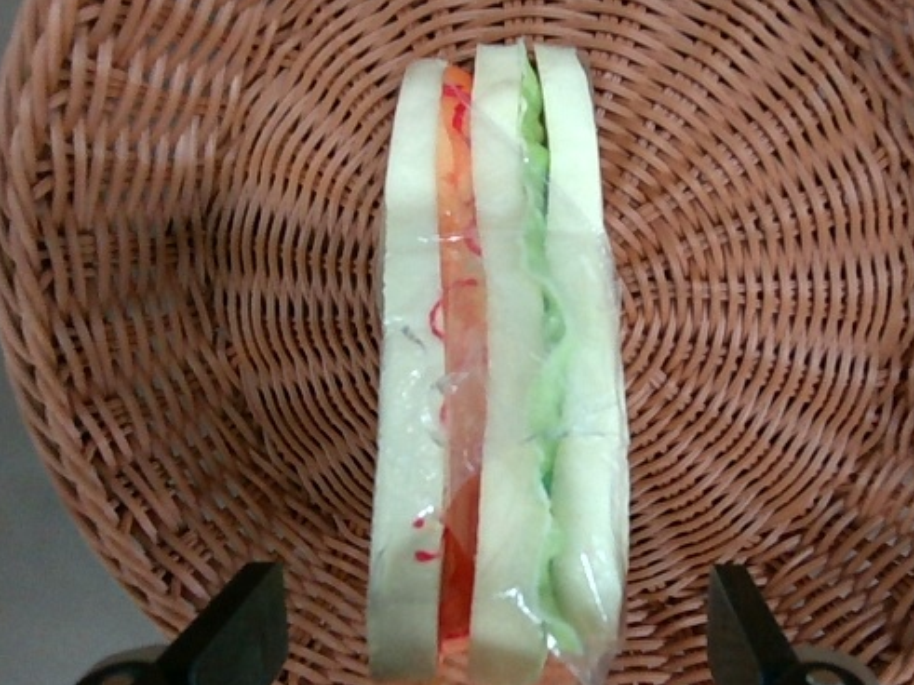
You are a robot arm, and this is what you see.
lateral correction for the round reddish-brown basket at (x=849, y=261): Right
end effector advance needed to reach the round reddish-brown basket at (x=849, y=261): 0.05 m
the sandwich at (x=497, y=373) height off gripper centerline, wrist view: Up 0.05 m
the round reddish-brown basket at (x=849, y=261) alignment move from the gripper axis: Right 0.10 m; up 0.07 m
